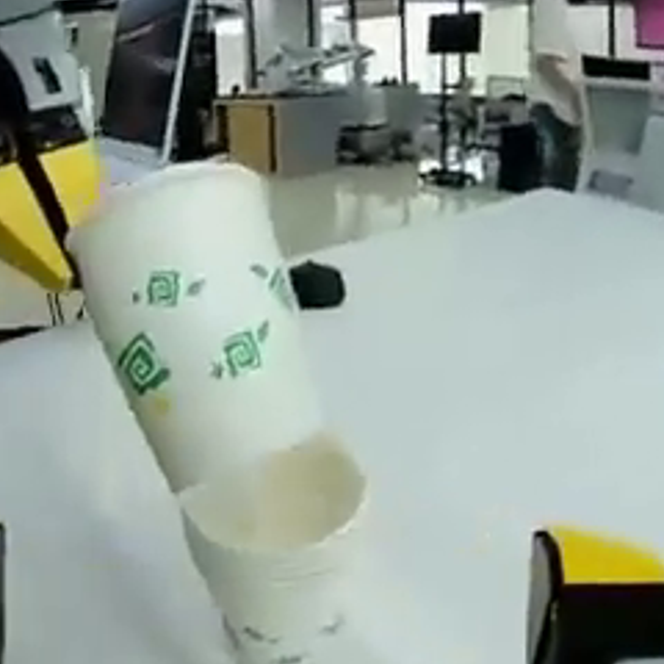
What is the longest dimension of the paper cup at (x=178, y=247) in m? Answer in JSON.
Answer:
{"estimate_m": 0.084}
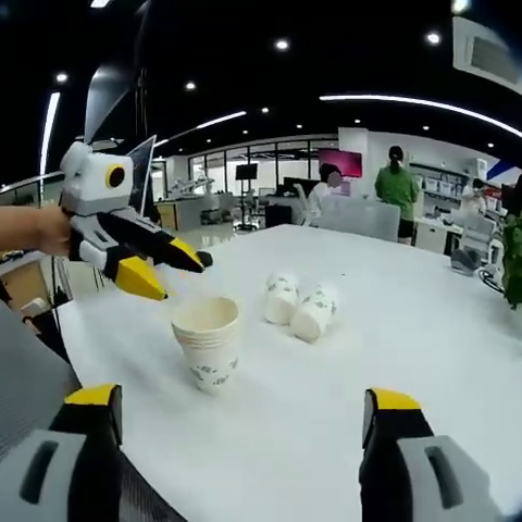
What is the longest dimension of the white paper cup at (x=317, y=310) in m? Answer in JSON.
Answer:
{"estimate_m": 0.094}
